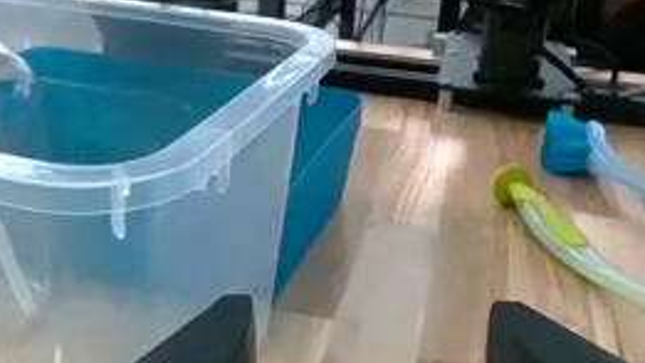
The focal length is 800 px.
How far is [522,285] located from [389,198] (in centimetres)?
11.7

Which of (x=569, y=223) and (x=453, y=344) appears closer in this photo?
(x=453, y=344)

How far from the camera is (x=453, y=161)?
1.906 feet

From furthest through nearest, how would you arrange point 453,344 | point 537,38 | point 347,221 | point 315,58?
point 537,38 > point 347,221 > point 453,344 > point 315,58

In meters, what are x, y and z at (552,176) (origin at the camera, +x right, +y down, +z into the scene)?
(0.171, -0.003, 0.597)

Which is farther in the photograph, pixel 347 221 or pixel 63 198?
pixel 347 221

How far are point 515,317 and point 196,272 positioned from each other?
0.575 ft

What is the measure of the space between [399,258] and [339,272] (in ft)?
0.12

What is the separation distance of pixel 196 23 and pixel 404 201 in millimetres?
199

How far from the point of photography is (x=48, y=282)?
0.750ft

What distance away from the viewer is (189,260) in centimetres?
25.3

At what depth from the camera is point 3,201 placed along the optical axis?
0.646ft

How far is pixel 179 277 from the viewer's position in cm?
24.7

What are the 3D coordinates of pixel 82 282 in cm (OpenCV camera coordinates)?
(-6.8, 2.9, 22.7)

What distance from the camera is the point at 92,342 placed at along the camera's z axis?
0.789 ft

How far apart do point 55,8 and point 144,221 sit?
0.20 meters

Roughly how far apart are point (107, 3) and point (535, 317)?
319 millimetres

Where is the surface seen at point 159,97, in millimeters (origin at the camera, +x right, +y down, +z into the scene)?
(-78, -40, 383)

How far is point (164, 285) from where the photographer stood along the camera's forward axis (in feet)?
0.78

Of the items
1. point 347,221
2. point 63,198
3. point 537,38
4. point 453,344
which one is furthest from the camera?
point 537,38

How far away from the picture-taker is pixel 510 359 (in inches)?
3.82

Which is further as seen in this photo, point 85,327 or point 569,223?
point 569,223

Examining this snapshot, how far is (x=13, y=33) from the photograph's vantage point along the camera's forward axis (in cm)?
38.8
